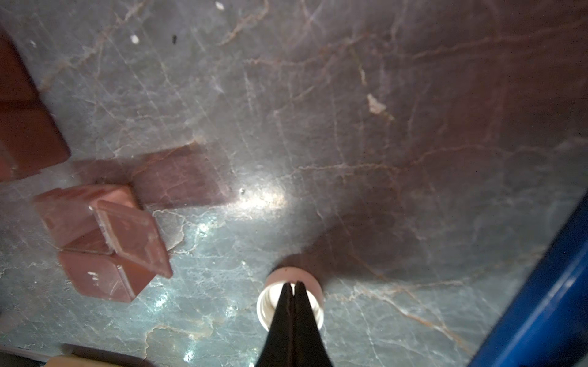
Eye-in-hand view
fingertips to the white plastic cap @ x=313, y=286: 14 millimeters
